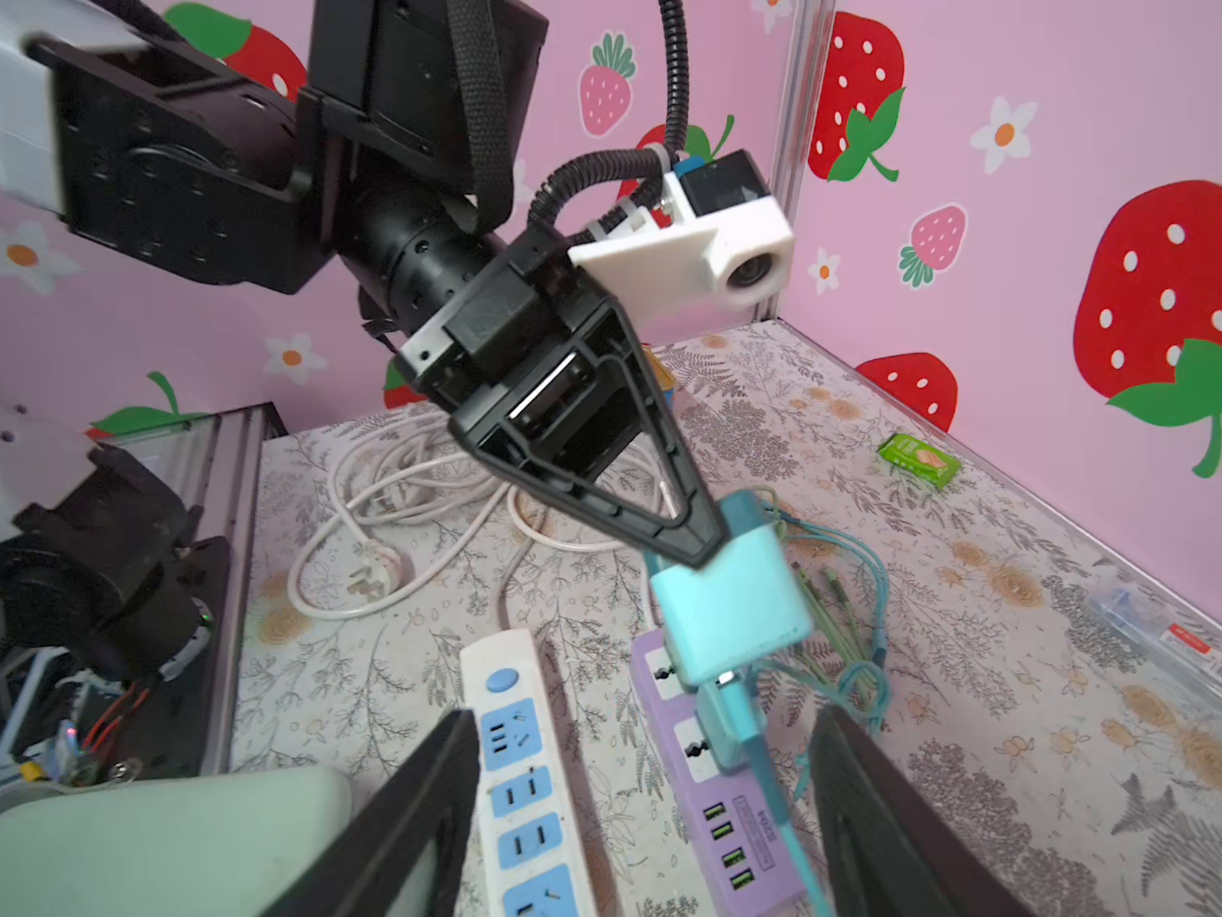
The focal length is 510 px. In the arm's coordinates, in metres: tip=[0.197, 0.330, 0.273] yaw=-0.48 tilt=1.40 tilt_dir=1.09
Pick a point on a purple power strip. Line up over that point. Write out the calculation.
Purple power strip: at (742, 854)
Spot straight below the gripper: below the image
Error right in the image ≈ 0.066 m
Error up in the image ≈ 0.053 m
Image right, in the arm's axes = (cos(yaw), sin(yaw)) = (cos(-0.48), sin(-0.48)) = (0.887, -0.462)
Image up, in the arm's axes = (-sin(yaw), cos(yaw)) = (0.462, 0.887)
Move = error right * image right + error up * image up = 0.066 * (0.887, -0.462) + 0.053 * (0.462, 0.887) = (0.083, 0.017) m
Goal = tip + move = (0.197, 0.330) + (0.083, 0.017) = (0.280, 0.347) m
Distance to move = sqrt(0.083^2 + 0.017^2) = 0.085 m
Lined up before moving (within 0.02 m)? 0.085 >= 0.02, so no
